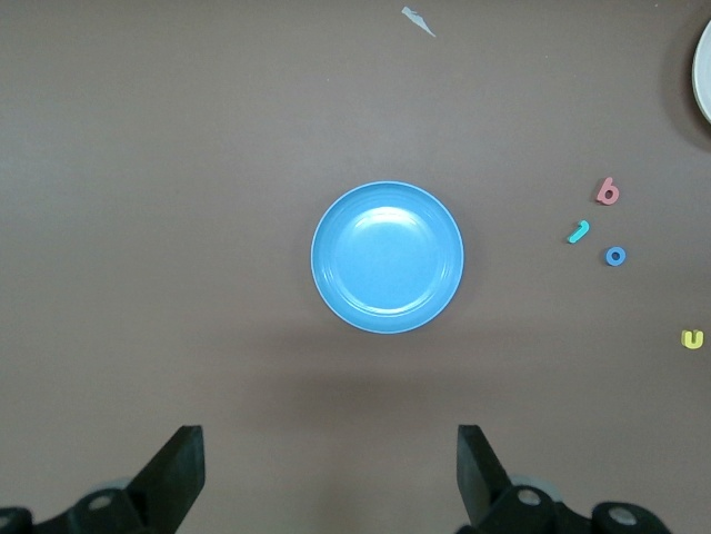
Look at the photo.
In end-effector coordinates, the vertical delta from the gripper's pointing axis to the blue plate at (386, 247) is 2.3 in up.
Measured left/right from the fingertips, the blue plate at (386, 247) sits 1.8 in to the right.
The blue plate at (386, 247) has a depth from the camera of 22.5 in.
